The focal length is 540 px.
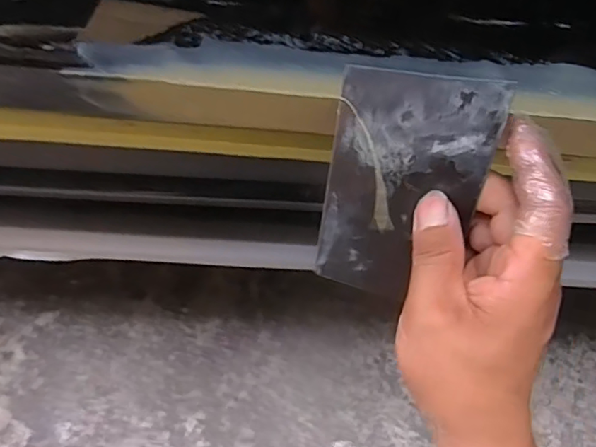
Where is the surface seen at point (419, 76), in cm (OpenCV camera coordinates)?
(5.3, -6.4, 22.4)

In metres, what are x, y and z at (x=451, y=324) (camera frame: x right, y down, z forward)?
(0.066, 0.043, 0.225)

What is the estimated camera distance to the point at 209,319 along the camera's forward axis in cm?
78.8

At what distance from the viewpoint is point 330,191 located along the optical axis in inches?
10.95

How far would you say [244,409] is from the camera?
2.387 feet

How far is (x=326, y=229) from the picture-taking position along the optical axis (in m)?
0.294

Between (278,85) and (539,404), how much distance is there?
0.588 metres

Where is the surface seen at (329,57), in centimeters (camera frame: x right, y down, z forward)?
(1.5, -7.3, 23.3)

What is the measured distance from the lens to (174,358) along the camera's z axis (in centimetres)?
77.1

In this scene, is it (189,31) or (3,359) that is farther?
(3,359)

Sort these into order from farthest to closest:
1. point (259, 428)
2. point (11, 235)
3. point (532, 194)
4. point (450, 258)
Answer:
point (259, 428), point (11, 235), point (450, 258), point (532, 194)

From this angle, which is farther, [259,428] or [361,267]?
[259,428]

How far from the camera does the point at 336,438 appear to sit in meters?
0.689

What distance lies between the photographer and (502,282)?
0.216m

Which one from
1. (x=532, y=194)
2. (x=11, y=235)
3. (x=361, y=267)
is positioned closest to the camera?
(x=532, y=194)

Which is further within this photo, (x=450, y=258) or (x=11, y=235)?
(x=11, y=235)

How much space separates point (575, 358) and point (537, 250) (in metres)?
0.550

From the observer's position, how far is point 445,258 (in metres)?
0.236

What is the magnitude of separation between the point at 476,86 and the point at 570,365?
578 millimetres

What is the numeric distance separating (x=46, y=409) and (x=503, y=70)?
0.734 metres

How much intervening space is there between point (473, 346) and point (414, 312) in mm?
29

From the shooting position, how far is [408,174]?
25.4 centimetres

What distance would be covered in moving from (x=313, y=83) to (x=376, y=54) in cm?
3.3
